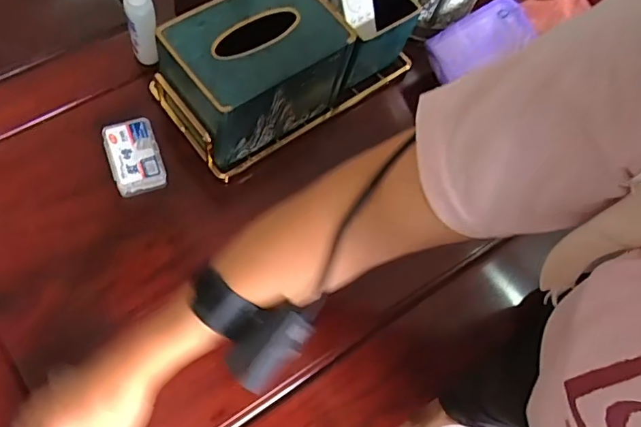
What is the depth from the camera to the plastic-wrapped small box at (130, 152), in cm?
56.3
